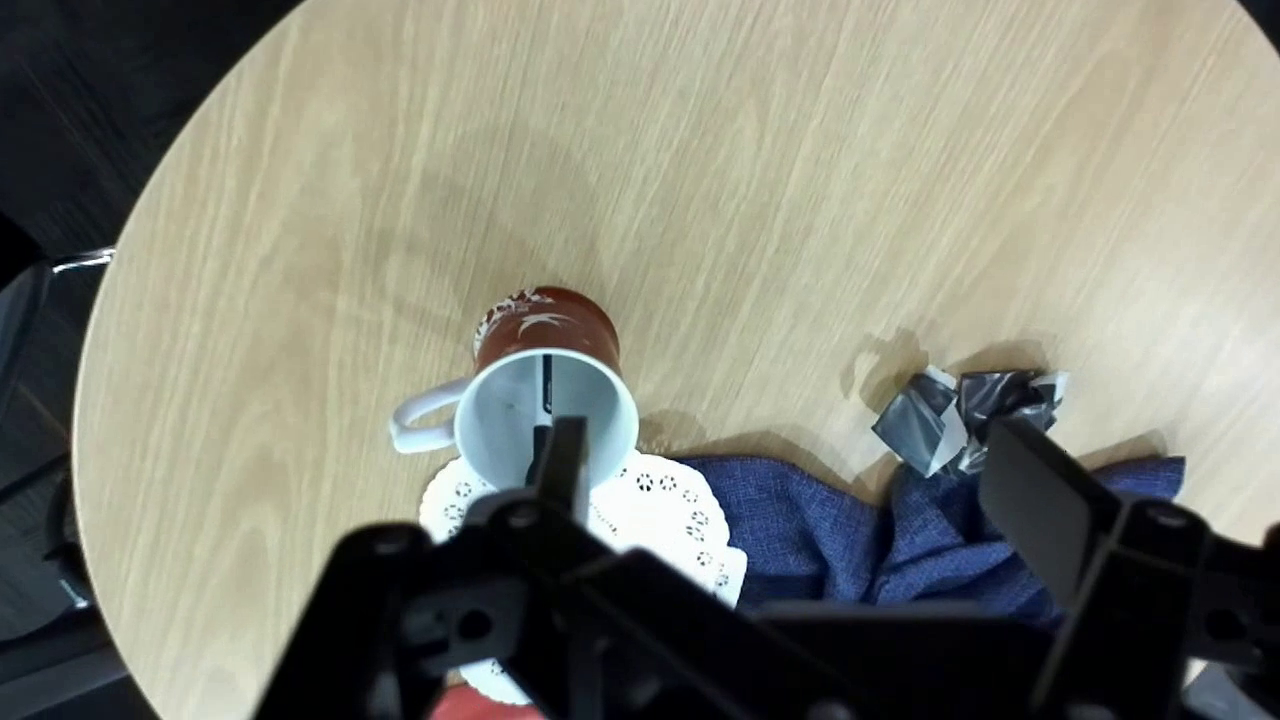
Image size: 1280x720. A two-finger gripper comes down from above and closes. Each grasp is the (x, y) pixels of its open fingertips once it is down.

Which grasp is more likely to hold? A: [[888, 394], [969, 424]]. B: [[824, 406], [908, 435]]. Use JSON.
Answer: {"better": "A", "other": "finger_hits_object"}

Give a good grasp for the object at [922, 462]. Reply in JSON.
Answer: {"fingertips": [[893, 466], [945, 369]]}

